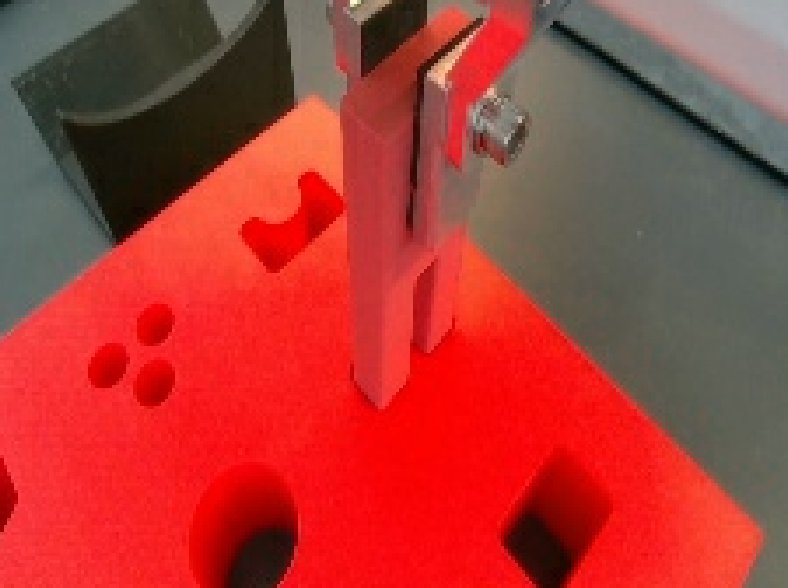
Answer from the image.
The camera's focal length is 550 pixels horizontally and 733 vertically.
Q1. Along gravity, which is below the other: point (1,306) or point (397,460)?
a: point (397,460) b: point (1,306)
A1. b

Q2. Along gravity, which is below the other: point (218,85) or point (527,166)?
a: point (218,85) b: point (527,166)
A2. b

